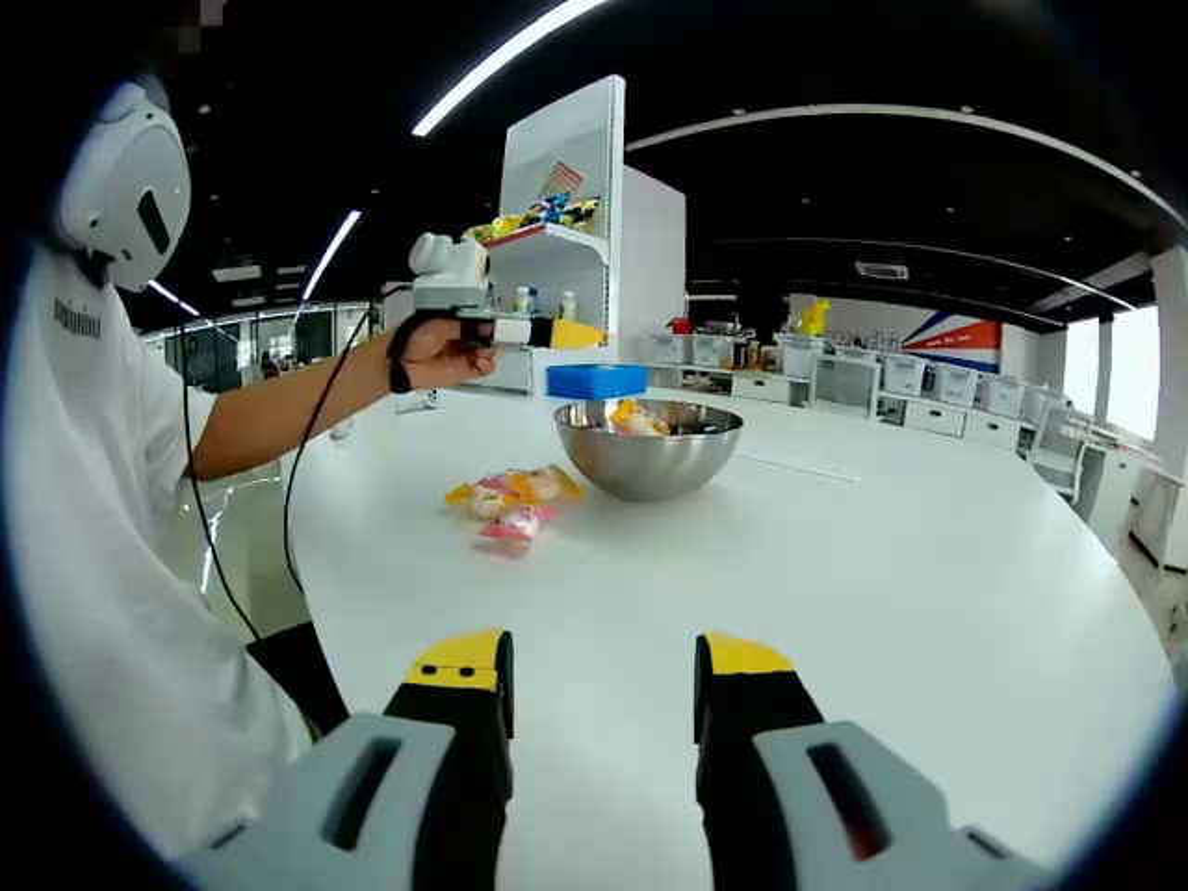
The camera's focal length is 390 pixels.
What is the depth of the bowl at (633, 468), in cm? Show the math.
Actual span ≈ 16.0 cm
Opposite edges: (565, 450), (732, 450)
Apparent span = 732 - 565 = 167 px
Distance from the camera = focal length · actual span / apparent span = 390 · 16.0 / 167 = 37.4 cm
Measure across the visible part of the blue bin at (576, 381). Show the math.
Actual span ≈ 31.0 cm
Opposite edges: (548, 381), (646, 381)
Apparent span = 646 - 548 = 98 px
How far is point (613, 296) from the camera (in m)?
1.323
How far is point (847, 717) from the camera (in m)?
0.136
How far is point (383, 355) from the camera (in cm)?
32.2
